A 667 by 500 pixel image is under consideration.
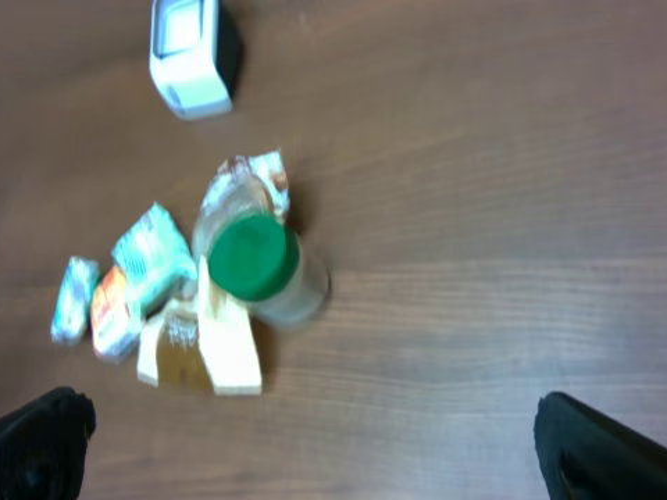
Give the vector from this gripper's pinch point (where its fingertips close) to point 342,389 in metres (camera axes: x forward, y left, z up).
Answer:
(0.244, -0.009, -0.070)

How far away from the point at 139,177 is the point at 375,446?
1.386ft

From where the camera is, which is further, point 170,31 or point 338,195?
point 170,31

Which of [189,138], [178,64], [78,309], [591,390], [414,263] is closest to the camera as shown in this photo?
[591,390]

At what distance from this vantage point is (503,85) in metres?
0.400

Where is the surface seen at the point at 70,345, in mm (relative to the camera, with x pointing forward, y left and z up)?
(470, 280, -101)

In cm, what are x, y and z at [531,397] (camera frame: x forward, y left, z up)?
(28.9, -12.6, -9.4)

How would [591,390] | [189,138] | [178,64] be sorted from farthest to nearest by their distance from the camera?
[189,138], [178,64], [591,390]

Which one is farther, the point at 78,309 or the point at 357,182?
the point at 78,309

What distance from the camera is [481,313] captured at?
32.4cm

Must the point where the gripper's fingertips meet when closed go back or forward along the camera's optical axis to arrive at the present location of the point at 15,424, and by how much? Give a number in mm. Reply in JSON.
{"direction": "back", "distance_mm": 23}

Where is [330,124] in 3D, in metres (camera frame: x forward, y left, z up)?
(0.460, 0.004, 0.129)

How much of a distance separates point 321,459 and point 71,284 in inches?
12.67

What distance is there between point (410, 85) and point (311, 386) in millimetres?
297

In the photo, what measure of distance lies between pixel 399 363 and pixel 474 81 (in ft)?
0.865

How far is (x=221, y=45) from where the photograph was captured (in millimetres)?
512

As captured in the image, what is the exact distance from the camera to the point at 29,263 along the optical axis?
560 millimetres

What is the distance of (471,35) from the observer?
17.28 inches

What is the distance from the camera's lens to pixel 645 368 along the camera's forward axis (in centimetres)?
27.4

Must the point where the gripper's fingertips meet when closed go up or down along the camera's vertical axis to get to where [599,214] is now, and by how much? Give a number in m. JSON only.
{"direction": "up", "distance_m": 0.060}

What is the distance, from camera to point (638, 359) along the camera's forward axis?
277 mm

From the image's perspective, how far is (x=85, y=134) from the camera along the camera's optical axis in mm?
643

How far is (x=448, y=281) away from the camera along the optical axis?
1.126 ft

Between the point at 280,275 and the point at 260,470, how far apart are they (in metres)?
0.151

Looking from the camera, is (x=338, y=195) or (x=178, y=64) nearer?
(x=338, y=195)

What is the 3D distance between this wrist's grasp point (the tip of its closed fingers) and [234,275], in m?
0.232

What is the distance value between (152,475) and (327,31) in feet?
1.623
